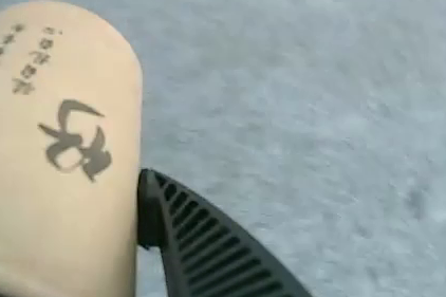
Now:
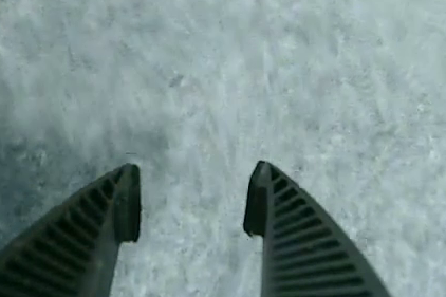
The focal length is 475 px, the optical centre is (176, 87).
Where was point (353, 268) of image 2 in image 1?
on the gripper
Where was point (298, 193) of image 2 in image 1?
on the gripper
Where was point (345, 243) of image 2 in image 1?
on the gripper
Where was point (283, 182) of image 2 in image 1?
on the gripper
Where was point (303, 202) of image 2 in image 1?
on the gripper
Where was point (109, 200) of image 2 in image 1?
on the gripper
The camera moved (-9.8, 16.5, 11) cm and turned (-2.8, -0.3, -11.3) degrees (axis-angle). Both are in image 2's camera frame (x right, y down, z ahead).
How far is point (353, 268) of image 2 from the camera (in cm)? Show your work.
Same point in image 1: it moves with the camera, so can't triangulate
Depth by eye ≈ 8.9 cm
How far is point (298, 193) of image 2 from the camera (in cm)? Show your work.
Same point in image 1: it moves with the camera, so can't triangulate
Depth by eye ≈ 11.1 cm
